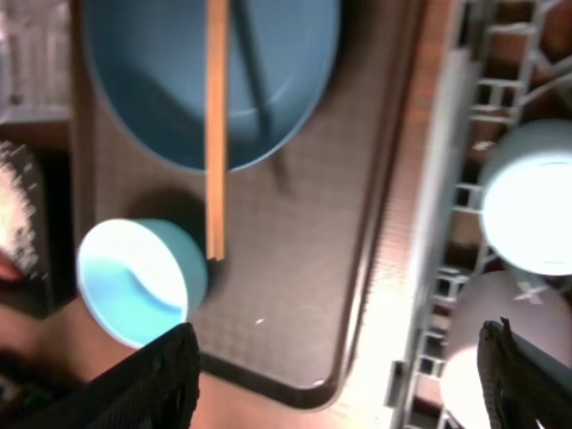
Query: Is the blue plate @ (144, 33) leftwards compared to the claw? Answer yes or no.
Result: yes
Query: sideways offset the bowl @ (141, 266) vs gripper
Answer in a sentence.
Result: Measured left/right from the fingertips, the bowl @ (141, 266) sits 19.2 cm to the left.
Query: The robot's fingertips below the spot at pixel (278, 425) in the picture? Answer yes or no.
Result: No.
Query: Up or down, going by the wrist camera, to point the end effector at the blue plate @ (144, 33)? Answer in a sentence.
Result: To point straight at the blue plate @ (144, 33), the robot's hand shifts in its camera picture up.
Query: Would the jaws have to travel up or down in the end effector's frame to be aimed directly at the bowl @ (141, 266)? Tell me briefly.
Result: Go down.
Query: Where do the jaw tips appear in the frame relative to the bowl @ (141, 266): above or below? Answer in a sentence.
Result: The jaw tips appear below the bowl @ (141, 266) in the frame.
